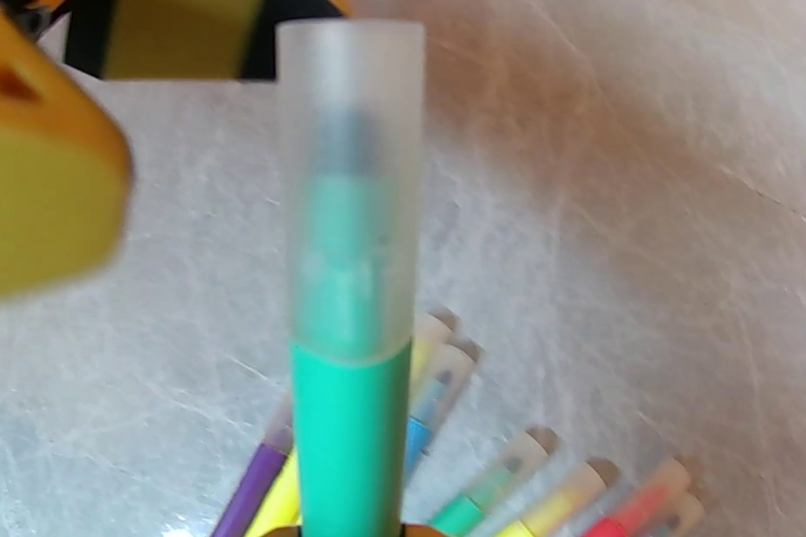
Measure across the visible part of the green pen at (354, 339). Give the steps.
Real span ≈ 1.4 cm
Opposite edges: (291, 339), (411, 339)
Span in pixels = 411 - 291 = 120 px
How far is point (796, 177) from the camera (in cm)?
23.1
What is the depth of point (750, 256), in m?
0.225
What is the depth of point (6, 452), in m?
0.301
